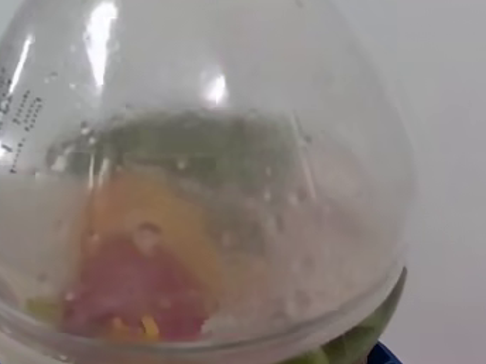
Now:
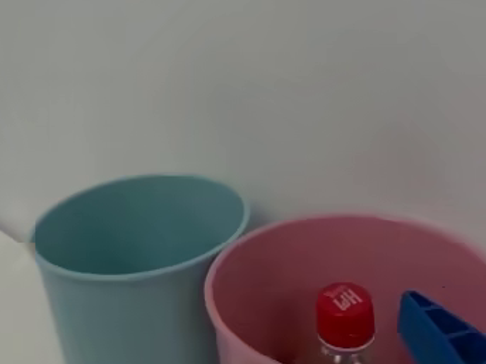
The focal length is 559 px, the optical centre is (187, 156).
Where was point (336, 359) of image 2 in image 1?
out of view
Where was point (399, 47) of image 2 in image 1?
[390, 193]
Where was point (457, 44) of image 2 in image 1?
[463, 193]
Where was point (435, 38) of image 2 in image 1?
[435, 185]
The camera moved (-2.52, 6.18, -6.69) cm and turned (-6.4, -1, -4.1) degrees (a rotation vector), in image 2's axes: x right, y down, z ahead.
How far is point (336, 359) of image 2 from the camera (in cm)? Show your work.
Match in image 1: out of view, so can't triangulate
Estimated depth: about 30.9 cm
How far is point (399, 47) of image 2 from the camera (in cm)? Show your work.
Match in image 1: (390, 193)
Lens distortion: small
With the camera's turn undone = (390, 193) rotated by (6.4, 1, 4.1) degrees = (400, 145)
Shift in y = 145 - 47 = 98 px
Pixels from centre = 145 - 156 = -11 px
Depth = (focal length * move down - pixels from centre * move ahead) / shift = (559 * 6.18 - (-11) * (-6.69)) / 98 = (3454.62 - 73.59) / 98 = 3381.03 / 98 = 34.5 cm
